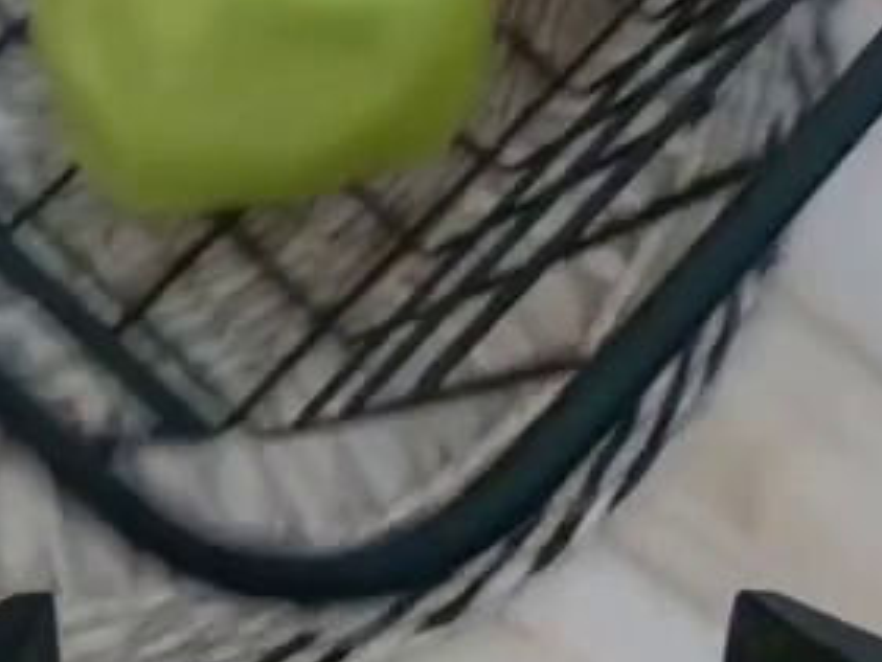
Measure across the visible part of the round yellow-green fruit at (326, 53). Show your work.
True span ≈ 7.4 cm
Endpoints: (39, 53), (491, 53)
Apparent span = 491 − 39 = 452 px
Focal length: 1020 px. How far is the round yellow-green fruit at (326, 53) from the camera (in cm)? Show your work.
Distance = focal length × true span ÷ apparent span = 1020 × 7.4 ÷ 452 = 16.7 cm
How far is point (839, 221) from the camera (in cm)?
22.6
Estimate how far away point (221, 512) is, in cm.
19.8
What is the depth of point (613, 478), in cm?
21.1
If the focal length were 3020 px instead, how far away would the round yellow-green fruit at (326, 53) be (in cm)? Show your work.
Distance = focal length × true span ÷ apparent span = 3020 × 7.4 ÷ 452 = 49.4 cm
